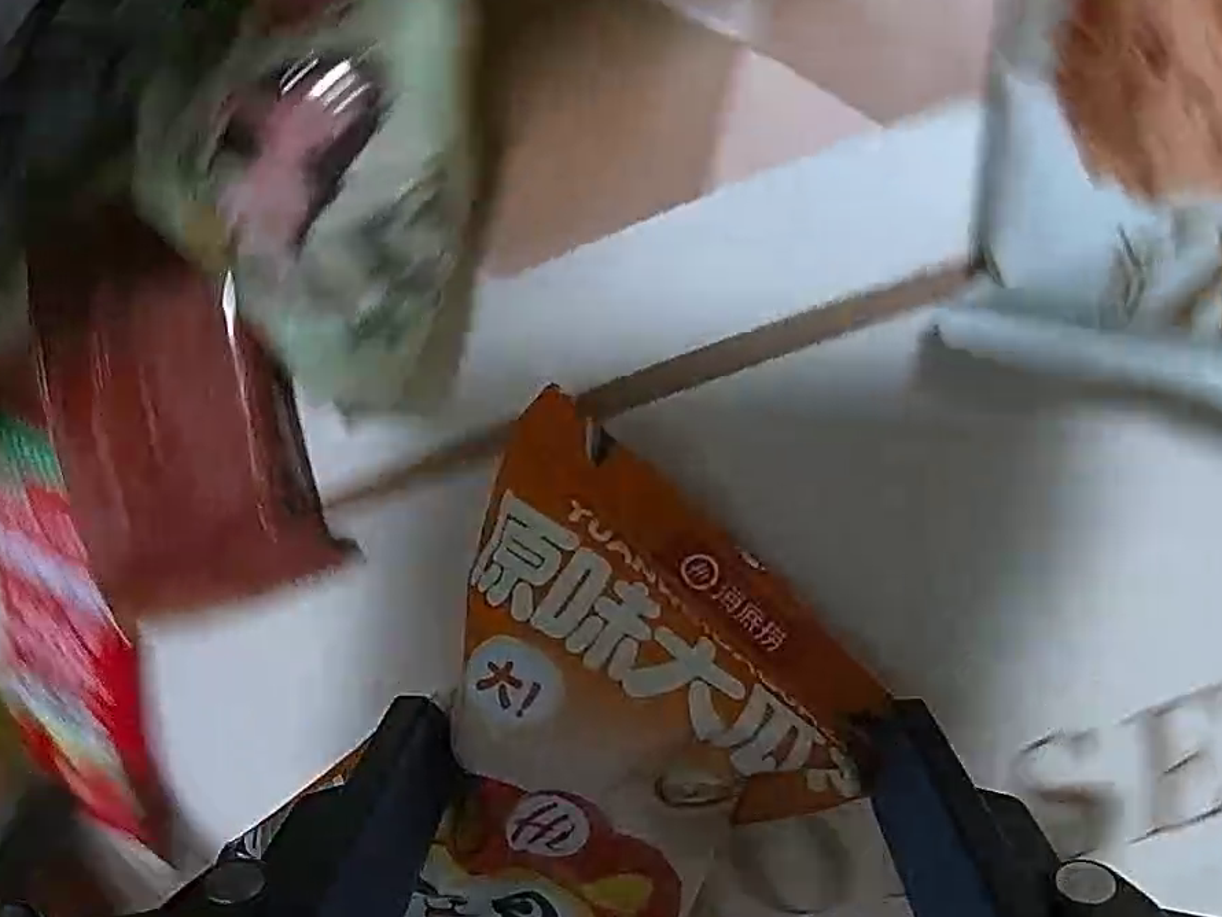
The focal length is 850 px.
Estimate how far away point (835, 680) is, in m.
0.122
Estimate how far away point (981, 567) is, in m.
0.123
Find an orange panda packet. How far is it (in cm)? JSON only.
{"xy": [624, 704], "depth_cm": 12.2}
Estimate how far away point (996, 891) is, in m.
0.076
